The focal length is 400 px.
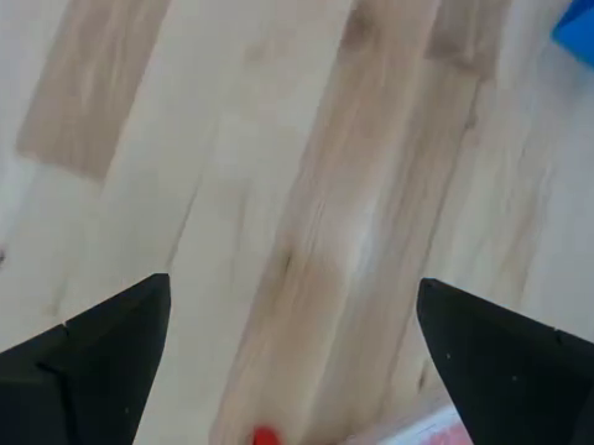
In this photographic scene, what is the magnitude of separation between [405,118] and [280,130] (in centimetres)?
6.5

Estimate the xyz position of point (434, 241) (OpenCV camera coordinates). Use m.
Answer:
(0.070, 0.010, 0.213)

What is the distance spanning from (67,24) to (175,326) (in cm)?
15.9

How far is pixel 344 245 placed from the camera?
0.205m

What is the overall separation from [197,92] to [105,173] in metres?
0.061

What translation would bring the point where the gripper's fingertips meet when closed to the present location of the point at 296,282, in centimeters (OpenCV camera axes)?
(0.0, 1.1, 9.1)

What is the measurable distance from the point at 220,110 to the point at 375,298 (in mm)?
122

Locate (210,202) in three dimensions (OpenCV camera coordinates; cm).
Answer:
(-4.3, -1.0, 19.6)

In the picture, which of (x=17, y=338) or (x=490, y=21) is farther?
(x=490, y=21)

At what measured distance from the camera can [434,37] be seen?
21.9cm

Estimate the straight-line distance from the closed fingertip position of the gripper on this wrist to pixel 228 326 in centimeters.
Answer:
9.6

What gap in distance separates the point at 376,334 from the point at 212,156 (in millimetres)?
121

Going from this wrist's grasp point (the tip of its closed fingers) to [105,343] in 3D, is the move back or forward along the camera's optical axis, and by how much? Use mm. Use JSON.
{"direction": "back", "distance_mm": 42}

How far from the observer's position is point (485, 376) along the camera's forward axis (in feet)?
0.273

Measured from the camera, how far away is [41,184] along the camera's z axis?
183mm

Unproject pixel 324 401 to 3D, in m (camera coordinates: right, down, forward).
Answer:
(0.013, 0.088, 0.200)

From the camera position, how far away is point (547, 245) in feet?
0.730

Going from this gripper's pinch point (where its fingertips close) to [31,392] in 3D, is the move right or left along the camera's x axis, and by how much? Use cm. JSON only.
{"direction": "left", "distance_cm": 3.4}

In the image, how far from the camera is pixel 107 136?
0.622 feet

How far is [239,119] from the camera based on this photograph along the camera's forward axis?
0.658 feet

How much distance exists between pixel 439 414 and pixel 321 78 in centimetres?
18.0

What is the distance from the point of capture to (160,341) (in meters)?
0.095

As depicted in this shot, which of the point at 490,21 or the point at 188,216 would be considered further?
the point at 490,21

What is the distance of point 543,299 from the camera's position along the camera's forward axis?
220mm

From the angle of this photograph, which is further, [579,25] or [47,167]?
[579,25]
